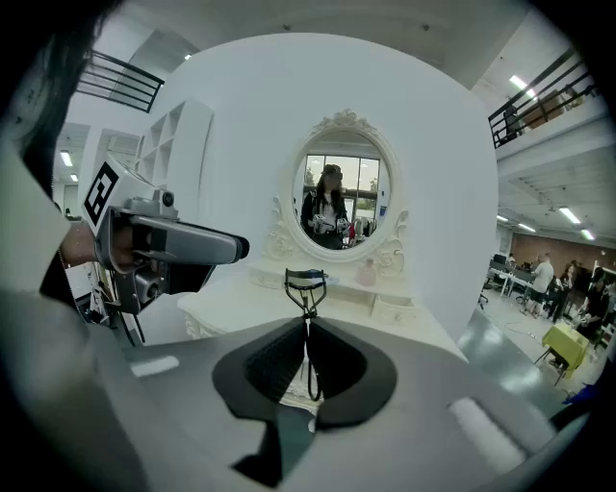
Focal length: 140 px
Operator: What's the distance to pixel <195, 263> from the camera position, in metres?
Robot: Around 0.105 m.
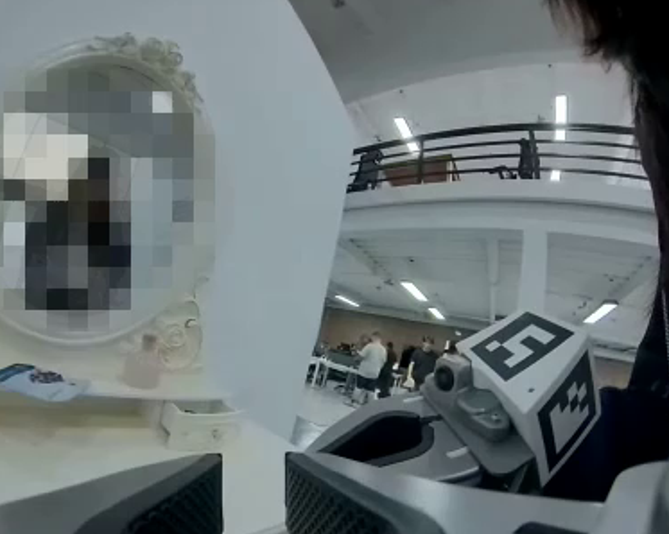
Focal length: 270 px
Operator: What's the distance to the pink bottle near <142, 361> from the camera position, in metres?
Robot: Around 0.399 m.
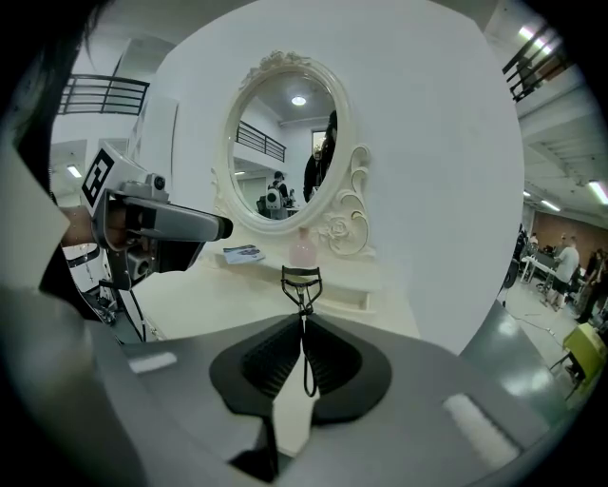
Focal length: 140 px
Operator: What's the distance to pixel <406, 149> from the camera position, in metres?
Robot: Around 0.288 m.
